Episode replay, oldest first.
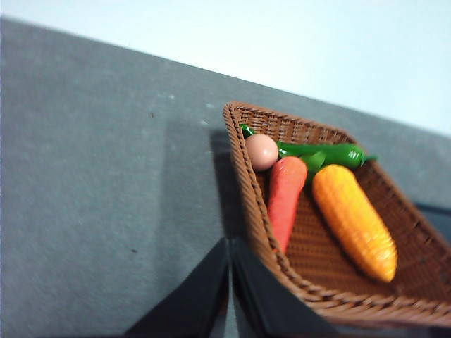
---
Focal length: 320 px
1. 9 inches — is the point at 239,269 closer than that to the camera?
yes
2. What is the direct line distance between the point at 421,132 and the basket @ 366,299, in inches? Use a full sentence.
The basket @ 366,299 lies at a distance from the point at 421,132 of about 32.1 inches.
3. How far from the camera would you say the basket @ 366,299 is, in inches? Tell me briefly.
The basket @ 366,299 lies at roughly 8.2 inches from the camera.
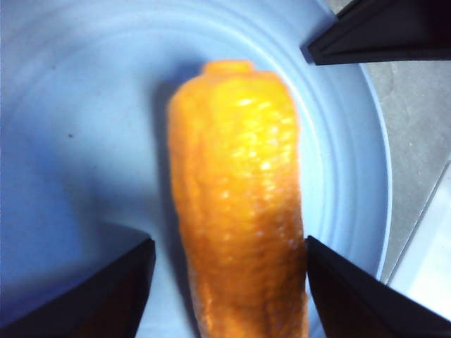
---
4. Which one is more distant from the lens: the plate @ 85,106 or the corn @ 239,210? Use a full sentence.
Between the plate @ 85,106 and the corn @ 239,210, the object deeper in the scene is the plate.
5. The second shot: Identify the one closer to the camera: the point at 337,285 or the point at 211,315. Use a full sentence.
Looking at the point at 337,285 and the point at 211,315, what sits nearer the lens is the point at 337,285.
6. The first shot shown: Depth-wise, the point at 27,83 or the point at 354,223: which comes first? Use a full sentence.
Of the point at 27,83 and the point at 354,223, the camera is closer to the point at 354,223.
